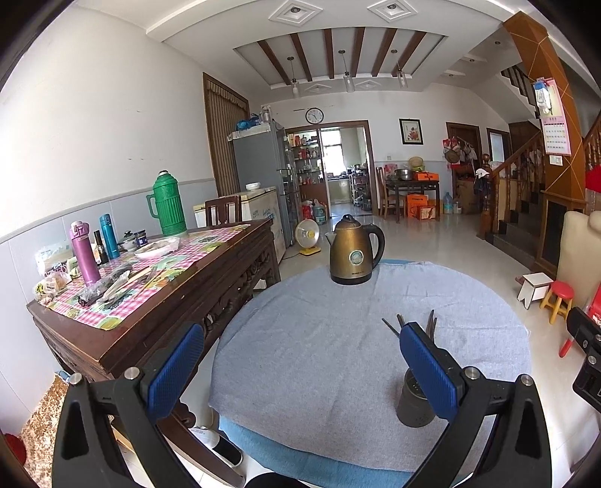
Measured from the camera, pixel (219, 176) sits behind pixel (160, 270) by 2.039 metres.
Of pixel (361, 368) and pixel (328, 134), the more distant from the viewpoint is pixel (328, 134).
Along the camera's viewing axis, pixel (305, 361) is 0.488 metres out.
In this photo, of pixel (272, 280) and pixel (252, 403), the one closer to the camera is pixel (252, 403).
